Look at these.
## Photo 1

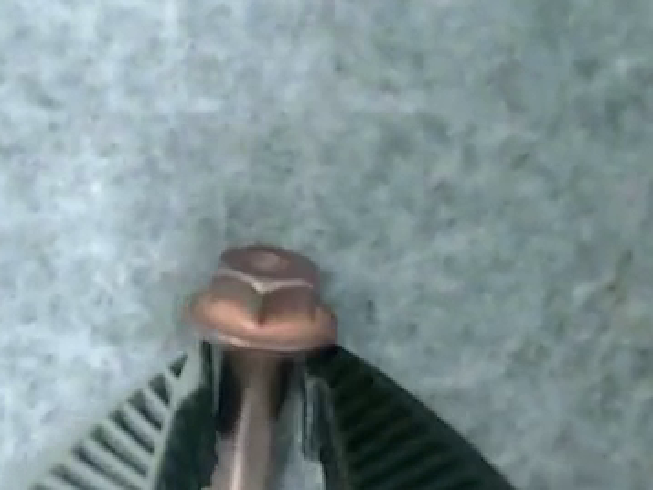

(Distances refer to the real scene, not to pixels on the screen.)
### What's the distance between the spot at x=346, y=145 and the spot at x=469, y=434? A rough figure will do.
~2 in

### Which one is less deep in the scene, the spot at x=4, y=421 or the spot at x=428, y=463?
the spot at x=428, y=463

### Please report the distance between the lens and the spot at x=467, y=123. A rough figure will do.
~5 in

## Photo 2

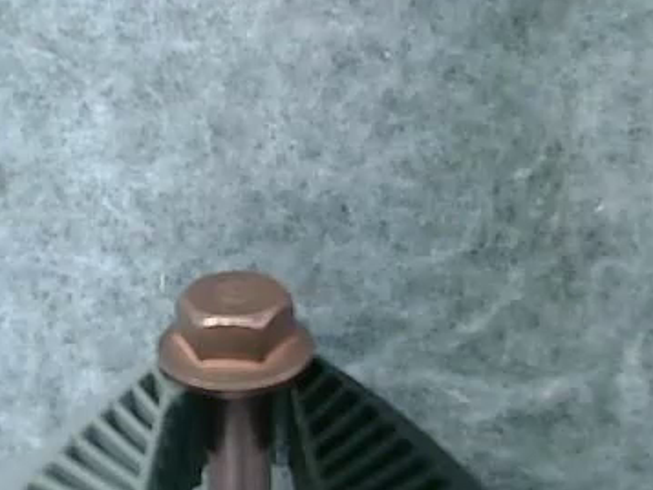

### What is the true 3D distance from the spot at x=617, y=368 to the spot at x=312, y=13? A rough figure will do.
~3 in

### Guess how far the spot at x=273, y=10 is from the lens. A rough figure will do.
~5 in

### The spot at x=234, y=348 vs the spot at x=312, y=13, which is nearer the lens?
the spot at x=234, y=348

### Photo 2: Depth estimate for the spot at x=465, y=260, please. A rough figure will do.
~6 in

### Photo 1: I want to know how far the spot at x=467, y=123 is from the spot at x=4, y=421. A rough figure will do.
~3 in

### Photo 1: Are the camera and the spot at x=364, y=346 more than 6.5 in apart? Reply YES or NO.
NO

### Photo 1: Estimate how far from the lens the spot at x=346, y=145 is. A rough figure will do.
~5 in

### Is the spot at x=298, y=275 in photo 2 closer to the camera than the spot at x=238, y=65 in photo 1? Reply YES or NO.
NO

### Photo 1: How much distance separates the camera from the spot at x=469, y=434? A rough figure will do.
~5 in

